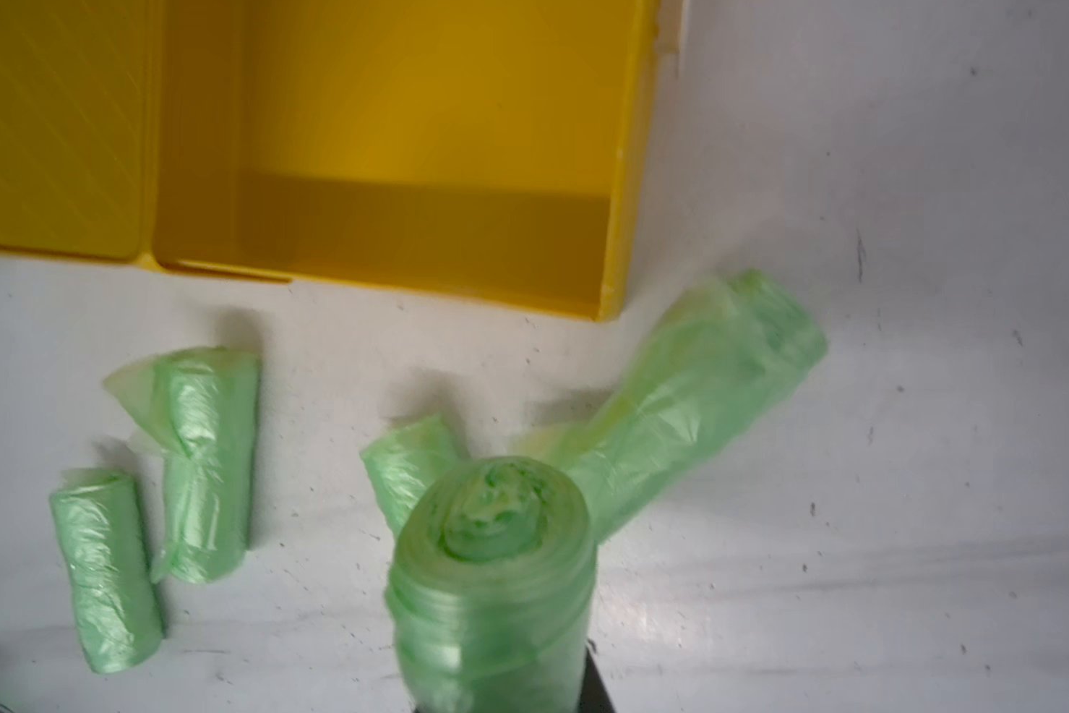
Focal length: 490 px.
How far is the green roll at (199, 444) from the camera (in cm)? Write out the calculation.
True size ≈ 10.6 cm
Edges: (176, 352), (231, 571)
Size in pixels = √((231 − 176)² + (571 − 352)²) = 226 px
Distance = focal length × true size ÷ size in pixels = 490 × 10.6 ÷ 226 = 23.0 cm
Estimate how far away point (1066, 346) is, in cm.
15.6
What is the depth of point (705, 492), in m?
0.19
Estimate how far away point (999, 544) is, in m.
0.17
